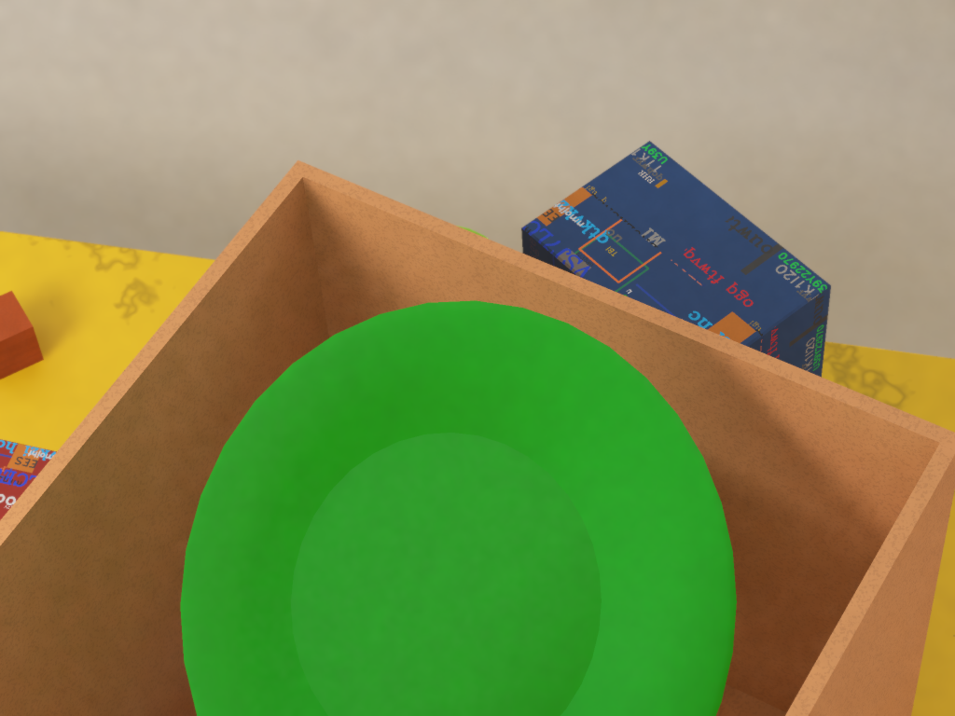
Depth reading at the surface at (x=453, y=590)? Answer in a sentence.
=> The surface at (x=453, y=590) appears at a camera distance of 76.8 centimeters.
Given 40 centimeters, is the surface at (x=180, y=702) nearer the camera than that?
=> No.
Find the distance between the surface at (x=540, y=162) and the camera. Answer in a sentence.
=> Measured from the camera, the surface at (x=540, y=162) is 128.4 centimeters away.
What depth would a depth sensor at the camera report for the surface at (x=920, y=402)? Answer in a sentence.
=> The estimated depth of the surface at (x=920, y=402) from the camera is 105.2 centimeters.
Camera distance of the surface at (x=132, y=325)? Answer in a sentence.
=> From the viewpoint of this photo, the surface at (x=132, y=325) is 110.2 centimeters away.
Is the surface at (x=512, y=242) in excess of 65 centimeters from the lens?
=> Yes.
Distance of the surface at (x=778, y=410) from the lens? Answer in a sentence.
=> The distance between the lens and the surface at (x=778, y=410) is 80.7 centimeters.
What's the as-the-crow-flies distance from the surface at (x=512, y=242) to the surface at (x=540, y=162)? Answer in a sentence.
=> Measured point to point, the surface at (x=512, y=242) and the surface at (x=540, y=162) are 7.3 centimeters apart.
